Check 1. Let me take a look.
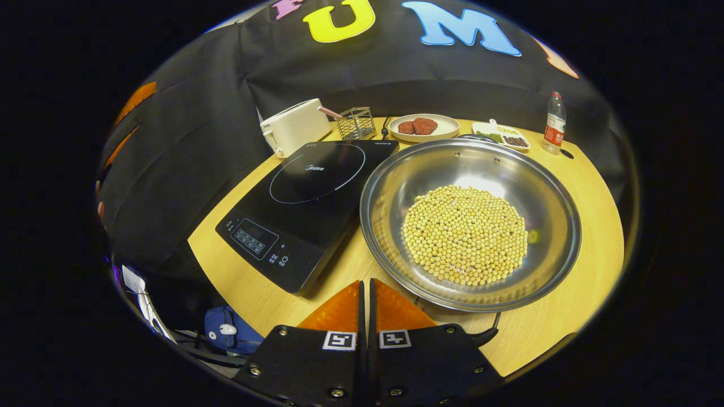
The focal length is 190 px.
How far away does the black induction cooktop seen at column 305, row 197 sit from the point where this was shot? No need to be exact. Around 10 inches
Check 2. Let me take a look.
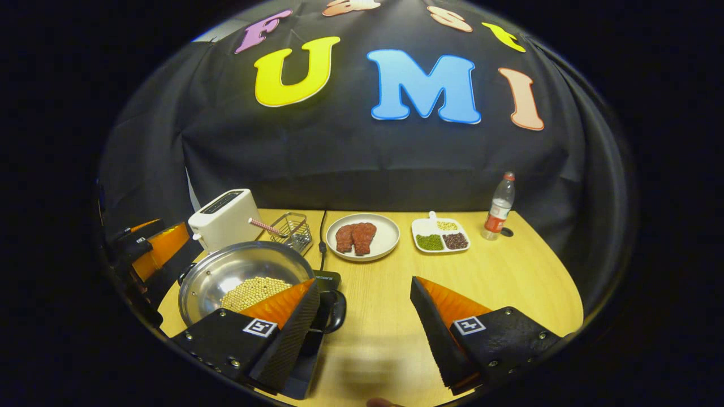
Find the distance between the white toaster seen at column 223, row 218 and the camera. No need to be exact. Around 15 inches
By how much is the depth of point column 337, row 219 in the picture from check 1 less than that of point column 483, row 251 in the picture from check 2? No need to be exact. 7 inches
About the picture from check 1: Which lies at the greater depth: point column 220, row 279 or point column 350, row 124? Point column 350, row 124
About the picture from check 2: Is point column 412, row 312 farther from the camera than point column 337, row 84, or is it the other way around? Point column 337, row 84
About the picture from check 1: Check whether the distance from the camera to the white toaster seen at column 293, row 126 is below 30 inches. Yes
